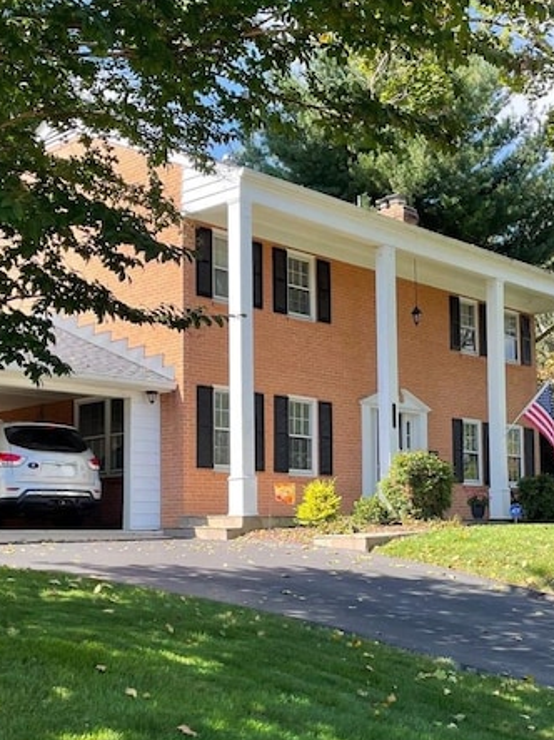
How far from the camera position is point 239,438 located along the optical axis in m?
17.0

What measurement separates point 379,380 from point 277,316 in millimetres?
2447

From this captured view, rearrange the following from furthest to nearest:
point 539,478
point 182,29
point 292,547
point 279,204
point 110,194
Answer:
point 539,478
point 279,204
point 292,547
point 110,194
point 182,29

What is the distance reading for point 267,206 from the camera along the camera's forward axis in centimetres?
1855

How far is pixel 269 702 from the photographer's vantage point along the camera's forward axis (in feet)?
16.8

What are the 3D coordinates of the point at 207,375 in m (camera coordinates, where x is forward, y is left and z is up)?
(19.01, 1.30, -0.12)

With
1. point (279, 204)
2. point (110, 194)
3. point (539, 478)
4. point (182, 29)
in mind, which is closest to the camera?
point (182, 29)

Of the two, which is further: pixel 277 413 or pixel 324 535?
pixel 277 413

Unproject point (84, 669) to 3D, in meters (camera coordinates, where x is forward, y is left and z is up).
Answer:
(5.39, 1.06, -1.64)

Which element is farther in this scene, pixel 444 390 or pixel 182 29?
pixel 444 390

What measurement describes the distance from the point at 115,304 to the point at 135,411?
11.2 metres

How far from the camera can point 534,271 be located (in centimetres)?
2448

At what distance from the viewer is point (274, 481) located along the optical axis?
64.2ft

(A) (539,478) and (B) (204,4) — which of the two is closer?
(B) (204,4)

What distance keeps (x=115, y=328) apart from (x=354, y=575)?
989 cm

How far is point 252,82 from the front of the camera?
6386mm

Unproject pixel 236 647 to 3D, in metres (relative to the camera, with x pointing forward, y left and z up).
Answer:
(6.57, 0.28, -1.87)

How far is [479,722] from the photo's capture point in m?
5.57

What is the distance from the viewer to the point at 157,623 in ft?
23.2

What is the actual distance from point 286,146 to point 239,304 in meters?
11.5

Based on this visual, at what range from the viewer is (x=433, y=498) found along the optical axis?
17137 mm

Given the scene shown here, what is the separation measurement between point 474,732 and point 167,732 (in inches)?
72.4

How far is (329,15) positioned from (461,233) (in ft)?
77.0
